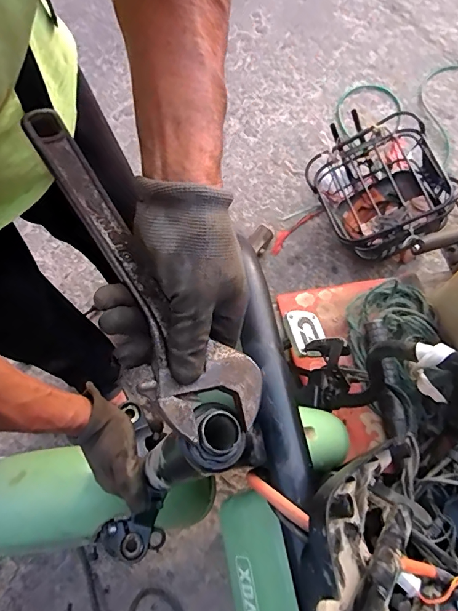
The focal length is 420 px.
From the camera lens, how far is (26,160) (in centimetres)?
47.3

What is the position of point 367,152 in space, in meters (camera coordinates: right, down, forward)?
(0.404, -0.446, 1.250)

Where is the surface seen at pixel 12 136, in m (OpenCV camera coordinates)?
(-0.230, -0.179, 0.448)

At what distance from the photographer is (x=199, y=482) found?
0.763 metres

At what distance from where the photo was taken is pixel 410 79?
4.946 feet

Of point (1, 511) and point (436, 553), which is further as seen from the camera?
point (1, 511)

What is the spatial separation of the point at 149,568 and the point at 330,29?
1880mm

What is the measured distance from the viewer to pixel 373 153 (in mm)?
1249

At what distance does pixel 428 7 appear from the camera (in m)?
1.642

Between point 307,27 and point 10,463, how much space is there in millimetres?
1784

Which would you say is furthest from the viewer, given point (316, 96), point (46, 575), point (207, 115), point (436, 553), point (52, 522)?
point (316, 96)

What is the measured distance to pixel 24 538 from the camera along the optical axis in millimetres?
580

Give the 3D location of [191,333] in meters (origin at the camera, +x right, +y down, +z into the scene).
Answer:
(-0.024, 0.018, 0.273)

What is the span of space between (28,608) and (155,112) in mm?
1130

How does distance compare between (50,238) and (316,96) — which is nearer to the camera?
(50,238)

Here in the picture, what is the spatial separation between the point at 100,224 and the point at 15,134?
22.0 cm

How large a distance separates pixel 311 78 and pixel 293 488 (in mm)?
1575

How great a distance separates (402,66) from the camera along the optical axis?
154.2 centimetres

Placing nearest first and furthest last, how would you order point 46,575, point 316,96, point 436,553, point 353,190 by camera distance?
point 436,553 → point 46,575 → point 353,190 → point 316,96

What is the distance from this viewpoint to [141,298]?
0.306 metres

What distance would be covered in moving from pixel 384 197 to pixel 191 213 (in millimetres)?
1130

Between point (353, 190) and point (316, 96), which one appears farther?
point (316, 96)

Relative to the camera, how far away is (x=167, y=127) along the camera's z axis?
270mm
